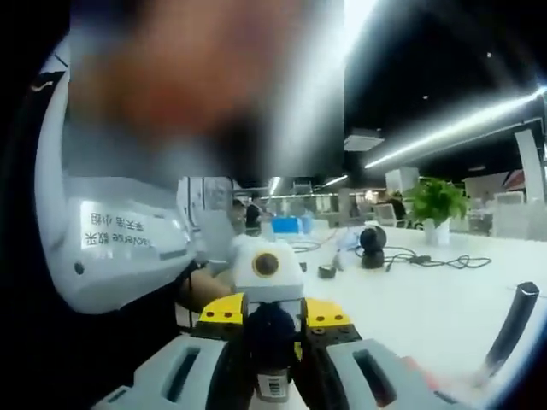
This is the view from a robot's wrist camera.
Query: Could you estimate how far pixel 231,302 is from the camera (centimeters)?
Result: Roughly 9.1 centimeters
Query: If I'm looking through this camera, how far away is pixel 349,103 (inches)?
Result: Roughly 99.1 inches
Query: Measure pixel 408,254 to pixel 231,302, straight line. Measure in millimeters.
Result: Roughly 737 millimeters
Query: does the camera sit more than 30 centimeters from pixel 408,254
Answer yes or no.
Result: Yes
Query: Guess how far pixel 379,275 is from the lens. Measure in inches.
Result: Roughly 18.2 inches
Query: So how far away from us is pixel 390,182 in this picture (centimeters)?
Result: Roughly 421.4 centimeters
